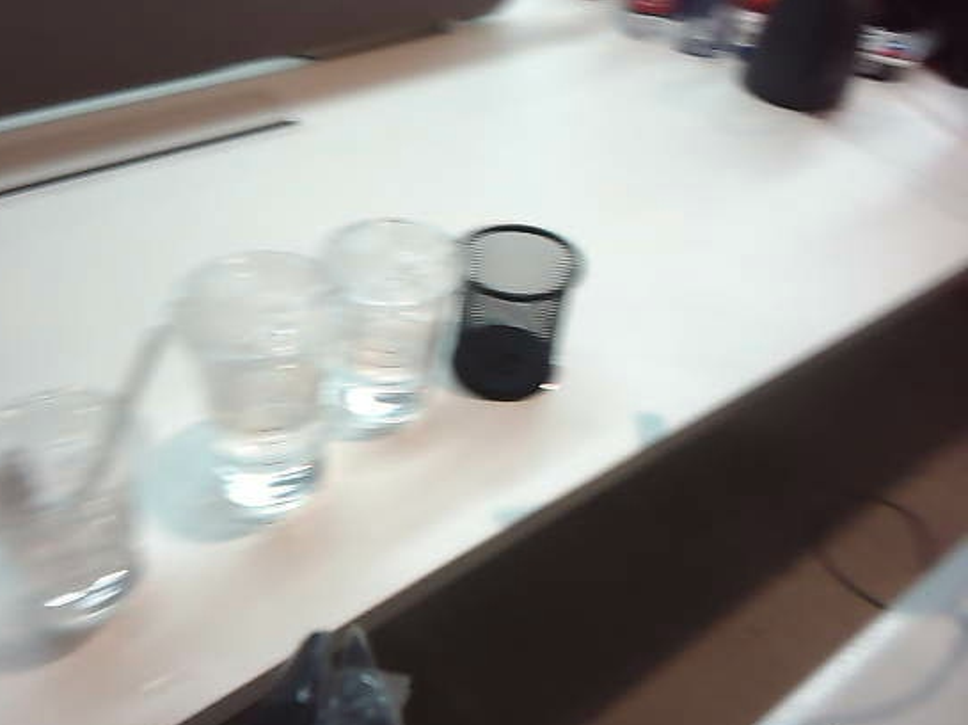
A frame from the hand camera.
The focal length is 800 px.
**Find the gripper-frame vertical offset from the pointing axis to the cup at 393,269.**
down: 126 mm

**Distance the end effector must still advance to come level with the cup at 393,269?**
400 mm

